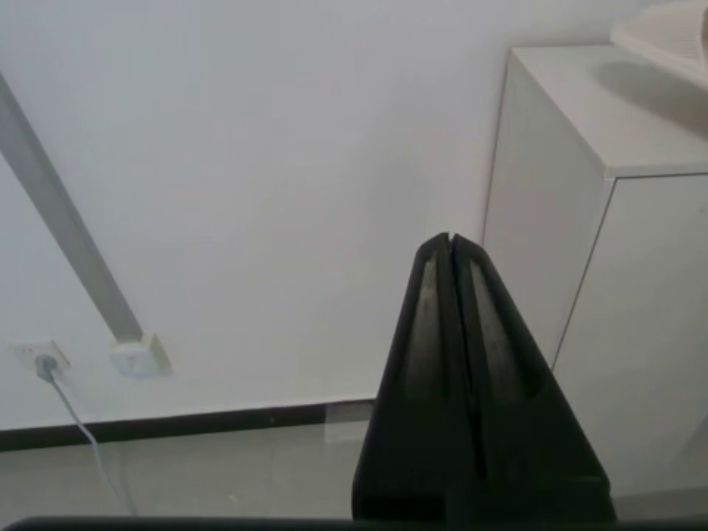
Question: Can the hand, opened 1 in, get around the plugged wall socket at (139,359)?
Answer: no

